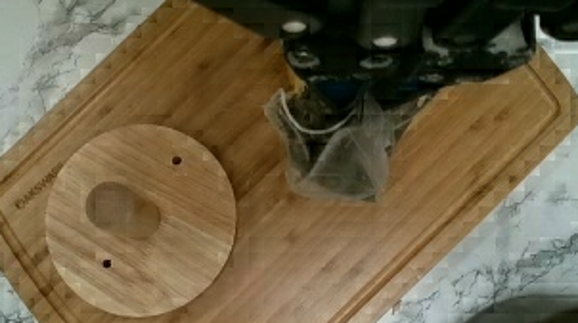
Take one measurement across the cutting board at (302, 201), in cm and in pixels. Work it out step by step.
Real size ≈ 29.5 cm
Edge pixels: (138, 31), (398, 301)
Apparent size = √((398 - 138)² + (301 - 31)²) = 375 px
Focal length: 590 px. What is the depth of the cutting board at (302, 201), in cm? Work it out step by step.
Distance = focal length × real size / apparent size = 590 × 29.5 / 375 = 46.4 cm
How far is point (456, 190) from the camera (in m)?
0.439
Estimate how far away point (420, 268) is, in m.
0.436
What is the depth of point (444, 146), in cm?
44.3
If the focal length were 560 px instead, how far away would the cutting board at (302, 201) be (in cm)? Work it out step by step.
Distance = focal length × real size / apparent size = 560 × 29.5 / 375 = 44.1 cm
